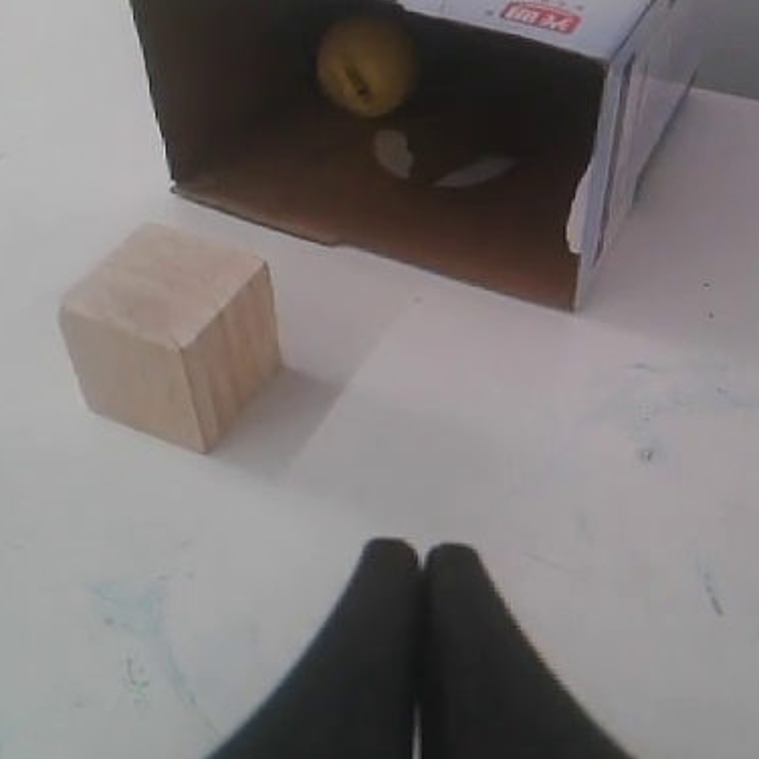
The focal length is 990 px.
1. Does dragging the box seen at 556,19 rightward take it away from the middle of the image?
yes
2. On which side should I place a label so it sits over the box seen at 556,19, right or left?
right
